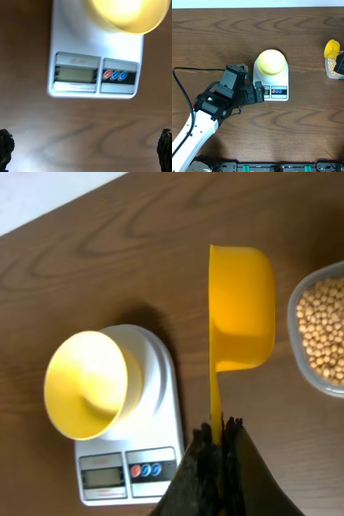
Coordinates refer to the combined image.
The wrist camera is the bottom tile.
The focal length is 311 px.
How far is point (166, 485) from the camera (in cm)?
35.6
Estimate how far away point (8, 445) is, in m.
0.479
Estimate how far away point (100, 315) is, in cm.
46.0
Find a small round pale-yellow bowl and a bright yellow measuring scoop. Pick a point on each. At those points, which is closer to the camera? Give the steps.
Small round pale-yellow bowl: at (90, 384), depth: about 38.4 cm
Bright yellow measuring scoop: at (241, 306), depth: about 10.8 cm
Compare the depths: 10.8 < 38.4
Closer to the camera: bright yellow measuring scoop
